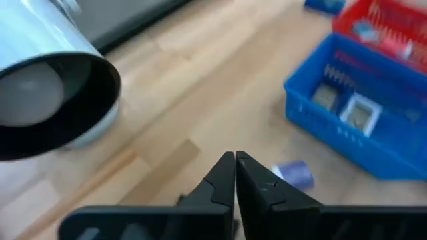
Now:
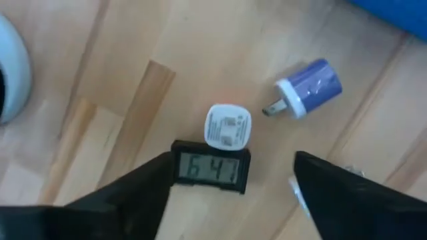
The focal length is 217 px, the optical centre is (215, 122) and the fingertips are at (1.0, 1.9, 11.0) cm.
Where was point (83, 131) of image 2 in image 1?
[115, 171]
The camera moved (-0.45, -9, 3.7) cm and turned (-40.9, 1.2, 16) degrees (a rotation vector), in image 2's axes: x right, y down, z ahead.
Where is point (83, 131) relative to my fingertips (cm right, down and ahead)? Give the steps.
Same point in image 1: (115, 171)
Lens distortion: small
With the camera's turn undone = (115, 171) rotated by (40.9, -1.2, -16) degrees = (99, 39)
Shift in y = 39 - 131 = -92 px
Pixels from centre = 39 - 122 = -83 px
Depth = (focal length · move down - pixels from centre · move ahead) / shift = (217 · (-9) - (-83) · 3.7) / (-92) = (-1953 - (-307.1)) / (-92) = -1645.9 / (-92) = 17.9 cm
Right of the camera ≈ -11.1 cm
Down from the camera ≈ 0.8 cm
Offset = (right, down, depth) - fingertips = (-11.1, 0.8, 17.9) - (1.0, 1.9, 11.0) = (-12.1, -1.1, 6.9) cm
Is that point where the fingertips would close? no
